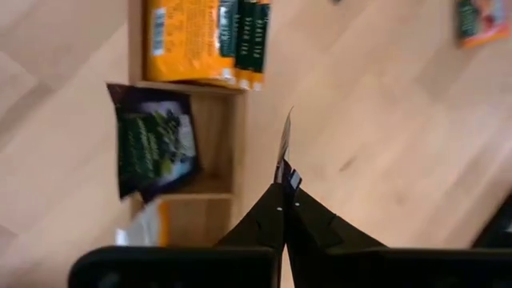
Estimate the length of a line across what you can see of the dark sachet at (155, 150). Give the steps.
Real size ≈ 6.9 cm
Edge pixels: (148, 89), (160, 194)
Apparent size = √((160 − 148)² + (194 − 89)²) = 106 px
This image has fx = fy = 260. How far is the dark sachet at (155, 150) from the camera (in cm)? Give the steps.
Depth = focal length × real size ÷ apparent size = 260 × 6.9 ÷ 106 = 16.9 cm
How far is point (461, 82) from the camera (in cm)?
29.7
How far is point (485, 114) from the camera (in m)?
0.314
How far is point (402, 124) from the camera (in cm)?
28.4
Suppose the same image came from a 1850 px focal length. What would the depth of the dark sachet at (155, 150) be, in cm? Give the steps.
Depth = focal length × real size ÷ apparent size = 1850 × 6.9 ÷ 106 = 120.4 cm
